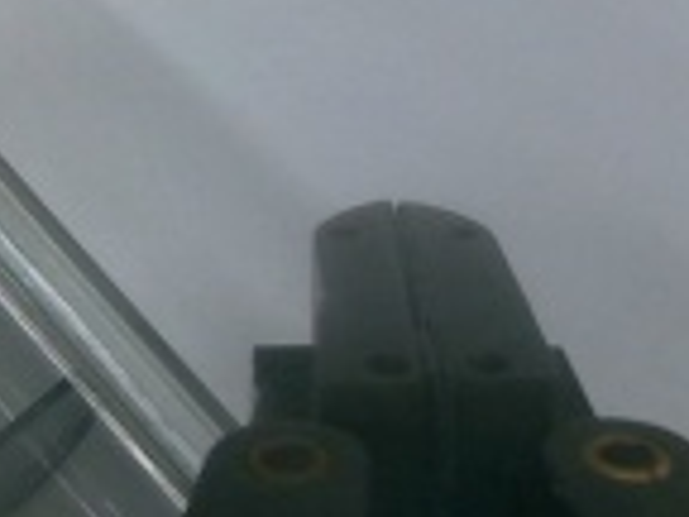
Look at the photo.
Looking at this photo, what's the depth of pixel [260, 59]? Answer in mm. ~159 mm.
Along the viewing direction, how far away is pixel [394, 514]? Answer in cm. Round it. ~8 cm.
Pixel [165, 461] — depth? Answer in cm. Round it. ~14 cm.
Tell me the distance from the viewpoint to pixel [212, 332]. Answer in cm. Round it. ~14 cm.
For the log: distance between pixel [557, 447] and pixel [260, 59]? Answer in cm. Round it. ~10 cm.
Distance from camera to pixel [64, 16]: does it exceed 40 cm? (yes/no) No.
